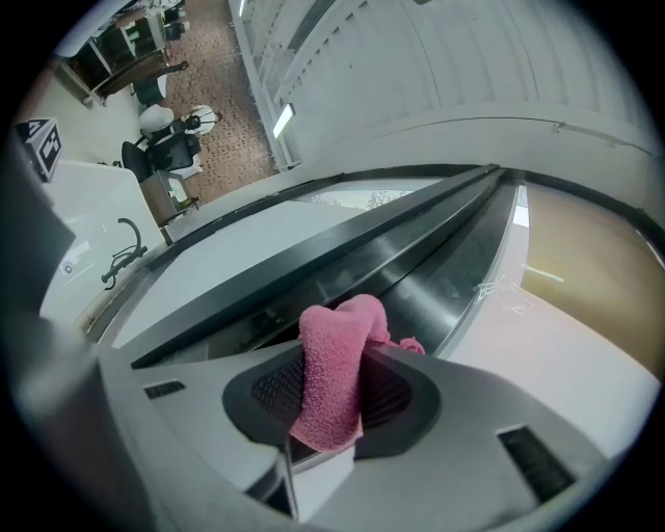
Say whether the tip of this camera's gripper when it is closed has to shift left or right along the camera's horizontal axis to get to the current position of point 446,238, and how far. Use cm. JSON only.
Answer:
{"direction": "right", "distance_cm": 18.0}

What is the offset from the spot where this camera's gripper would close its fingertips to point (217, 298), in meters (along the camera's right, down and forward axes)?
(-0.124, -0.011, 0.049)

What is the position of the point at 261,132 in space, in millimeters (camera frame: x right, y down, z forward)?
(-1773, -3247, 3083)

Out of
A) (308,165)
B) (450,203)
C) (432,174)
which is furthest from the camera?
(308,165)

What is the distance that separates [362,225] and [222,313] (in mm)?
192

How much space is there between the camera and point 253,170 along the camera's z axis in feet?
11.092

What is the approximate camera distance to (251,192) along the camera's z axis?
2334mm

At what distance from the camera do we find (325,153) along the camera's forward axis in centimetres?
208.3

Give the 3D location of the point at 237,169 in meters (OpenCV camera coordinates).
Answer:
(-2.327, -2.267, 3.203)

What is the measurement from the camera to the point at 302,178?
2.652 meters

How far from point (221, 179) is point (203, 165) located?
59.7 cm

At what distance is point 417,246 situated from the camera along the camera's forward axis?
0.173 m

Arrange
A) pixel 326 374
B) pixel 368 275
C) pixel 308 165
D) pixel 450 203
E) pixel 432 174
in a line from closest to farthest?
pixel 326 374 < pixel 368 275 < pixel 450 203 < pixel 432 174 < pixel 308 165

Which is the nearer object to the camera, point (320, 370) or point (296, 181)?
point (320, 370)

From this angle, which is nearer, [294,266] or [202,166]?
[294,266]

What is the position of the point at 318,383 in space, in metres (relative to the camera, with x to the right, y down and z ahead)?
(-0.007, 0.063, 0.069)

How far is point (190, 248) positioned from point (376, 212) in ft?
5.678

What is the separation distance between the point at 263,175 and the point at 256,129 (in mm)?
1222

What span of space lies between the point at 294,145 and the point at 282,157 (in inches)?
26.37

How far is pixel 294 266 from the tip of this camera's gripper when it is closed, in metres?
0.083

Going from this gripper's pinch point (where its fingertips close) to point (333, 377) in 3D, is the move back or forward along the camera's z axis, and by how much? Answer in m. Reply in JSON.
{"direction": "back", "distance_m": 0.036}

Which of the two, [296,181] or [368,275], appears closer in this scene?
[368,275]

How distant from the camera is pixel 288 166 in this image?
11.513 ft

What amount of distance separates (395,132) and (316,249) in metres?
1.524

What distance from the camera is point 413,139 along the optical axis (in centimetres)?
97.8

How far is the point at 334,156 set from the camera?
1943 mm

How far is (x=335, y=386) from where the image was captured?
6.9 cm
